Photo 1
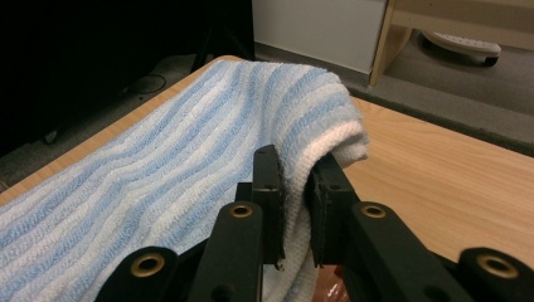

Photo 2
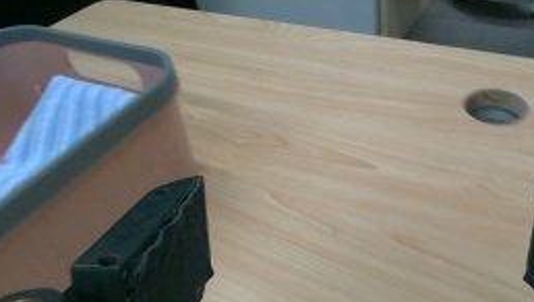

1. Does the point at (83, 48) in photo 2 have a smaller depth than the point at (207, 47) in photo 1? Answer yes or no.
yes
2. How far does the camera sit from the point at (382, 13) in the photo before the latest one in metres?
1.1 metres
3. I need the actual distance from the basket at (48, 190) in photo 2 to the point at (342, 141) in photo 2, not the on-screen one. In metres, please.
0.2 metres
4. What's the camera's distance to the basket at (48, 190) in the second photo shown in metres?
0.2 metres
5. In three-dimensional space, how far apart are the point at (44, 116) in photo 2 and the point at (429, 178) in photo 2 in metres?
0.3 metres
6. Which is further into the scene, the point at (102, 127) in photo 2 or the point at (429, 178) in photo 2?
the point at (429, 178) in photo 2
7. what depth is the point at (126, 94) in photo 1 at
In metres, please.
1.5 metres
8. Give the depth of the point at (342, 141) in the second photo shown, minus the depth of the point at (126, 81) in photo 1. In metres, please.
-1.0 metres
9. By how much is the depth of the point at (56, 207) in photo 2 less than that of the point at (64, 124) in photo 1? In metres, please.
1.1 metres
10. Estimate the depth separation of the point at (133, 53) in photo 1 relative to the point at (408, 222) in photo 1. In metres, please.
1.0 metres
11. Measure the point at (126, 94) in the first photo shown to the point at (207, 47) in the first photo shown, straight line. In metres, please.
0.5 metres
